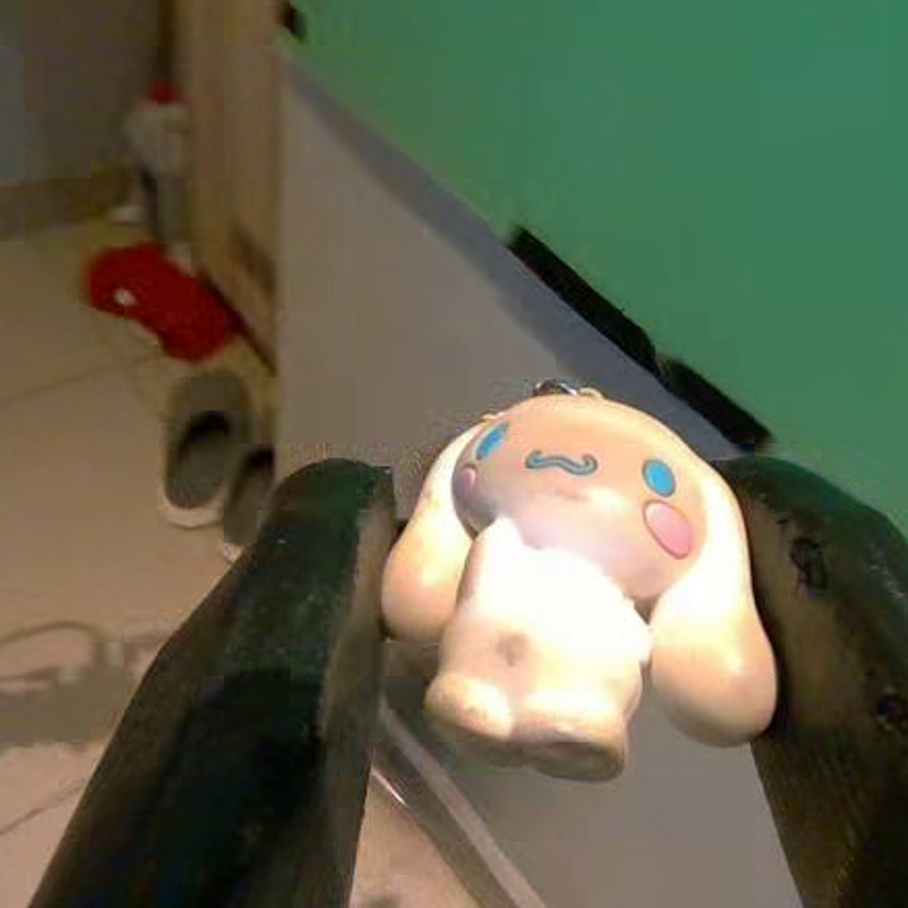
| required jaw opening for the cream plush-dog keychain | 3.7 centimeters |
